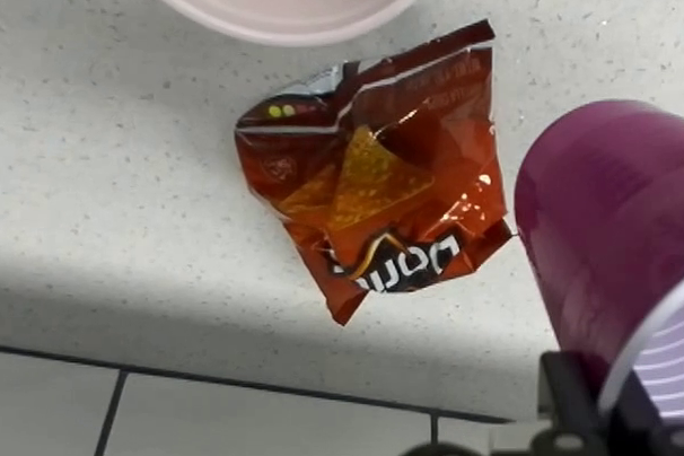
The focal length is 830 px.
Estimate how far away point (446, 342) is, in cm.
49.9
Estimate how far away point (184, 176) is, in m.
0.41
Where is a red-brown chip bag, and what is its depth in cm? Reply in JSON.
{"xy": [368, 145], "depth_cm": 32.7}
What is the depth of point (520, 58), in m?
0.36
